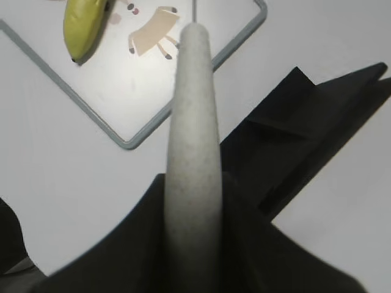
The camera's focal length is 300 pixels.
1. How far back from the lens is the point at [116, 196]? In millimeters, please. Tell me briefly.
324 millimetres from the camera.
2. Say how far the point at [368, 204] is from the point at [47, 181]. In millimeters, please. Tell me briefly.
Best guess: 353 millimetres.
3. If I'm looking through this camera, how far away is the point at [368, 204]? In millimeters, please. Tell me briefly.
Approximately 340 millimetres.
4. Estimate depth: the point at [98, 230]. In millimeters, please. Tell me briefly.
Depth: 323 millimetres.
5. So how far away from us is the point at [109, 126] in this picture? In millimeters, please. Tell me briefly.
Somewhere near 317 millimetres.
